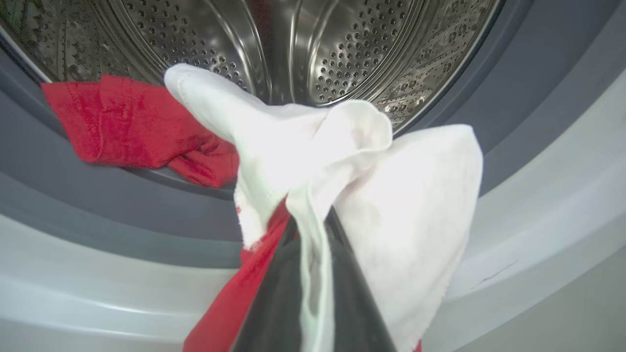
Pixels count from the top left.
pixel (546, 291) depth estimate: 17.1 centimetres
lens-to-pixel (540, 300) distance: 17.6 centimetres
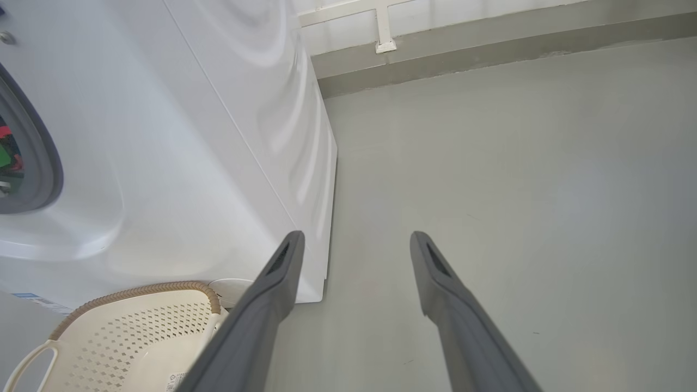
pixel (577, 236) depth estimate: 42.4 centimetres
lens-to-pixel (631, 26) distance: 75.6 centimetres
